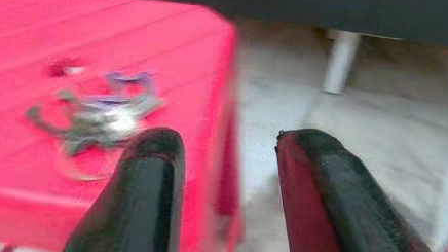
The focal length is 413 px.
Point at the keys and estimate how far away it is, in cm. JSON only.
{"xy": [97, 117], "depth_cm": 28.2}
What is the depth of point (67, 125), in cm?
28.6
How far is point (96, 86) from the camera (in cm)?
32.0
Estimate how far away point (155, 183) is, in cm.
7.0
